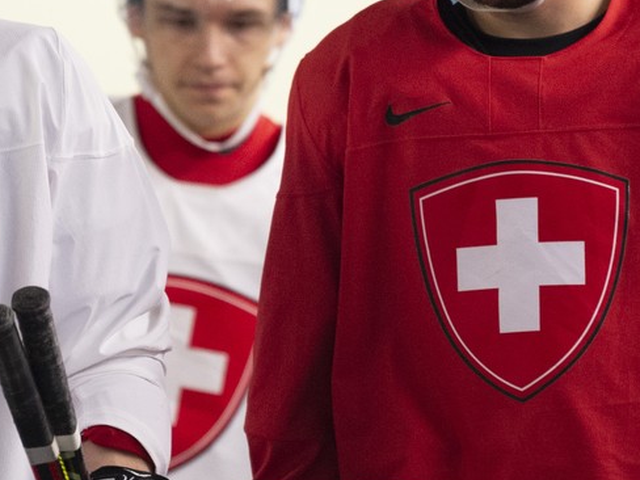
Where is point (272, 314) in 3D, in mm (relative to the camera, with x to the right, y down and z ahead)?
(-54, 84, 5843)

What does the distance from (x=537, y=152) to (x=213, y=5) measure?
289cm

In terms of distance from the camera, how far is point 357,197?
5689 mm

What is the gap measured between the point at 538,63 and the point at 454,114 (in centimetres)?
11

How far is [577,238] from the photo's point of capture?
5.52m

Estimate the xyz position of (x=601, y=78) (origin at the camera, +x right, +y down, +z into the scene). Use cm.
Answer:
(31, -18, 560)

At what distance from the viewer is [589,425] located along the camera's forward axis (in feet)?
17.9

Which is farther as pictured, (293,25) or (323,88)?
(293,25)

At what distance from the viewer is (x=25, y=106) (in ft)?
19.3

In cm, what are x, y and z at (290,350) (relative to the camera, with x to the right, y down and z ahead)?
(-3, 12, 578)

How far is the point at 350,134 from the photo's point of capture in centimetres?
573

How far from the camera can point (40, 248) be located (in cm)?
578

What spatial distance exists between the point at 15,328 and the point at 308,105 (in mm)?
855

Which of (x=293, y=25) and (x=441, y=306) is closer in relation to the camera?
(x=441, y=306)

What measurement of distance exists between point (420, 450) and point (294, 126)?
48 cm

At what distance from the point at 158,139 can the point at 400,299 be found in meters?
2.55

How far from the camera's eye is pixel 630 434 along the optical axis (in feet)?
17.9

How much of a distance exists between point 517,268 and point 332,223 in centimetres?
35

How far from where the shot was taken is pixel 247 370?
7802 mm

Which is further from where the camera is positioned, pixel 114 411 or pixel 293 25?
pixel 293 25

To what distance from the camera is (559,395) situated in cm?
547
